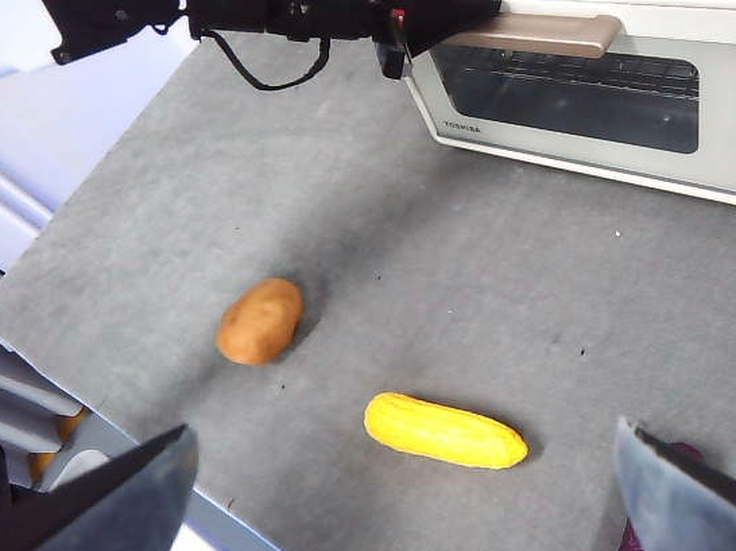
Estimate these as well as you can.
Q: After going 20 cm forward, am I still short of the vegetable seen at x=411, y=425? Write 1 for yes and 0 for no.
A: 1
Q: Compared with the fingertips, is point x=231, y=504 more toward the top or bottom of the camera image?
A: bottom
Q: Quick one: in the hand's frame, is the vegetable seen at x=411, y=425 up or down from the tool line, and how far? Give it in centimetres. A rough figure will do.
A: 17 down
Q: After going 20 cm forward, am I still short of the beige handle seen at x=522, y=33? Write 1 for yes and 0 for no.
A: 1
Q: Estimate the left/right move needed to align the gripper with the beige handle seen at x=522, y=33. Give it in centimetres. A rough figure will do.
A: 7 right
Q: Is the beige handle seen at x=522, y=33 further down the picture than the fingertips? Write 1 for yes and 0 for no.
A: 0
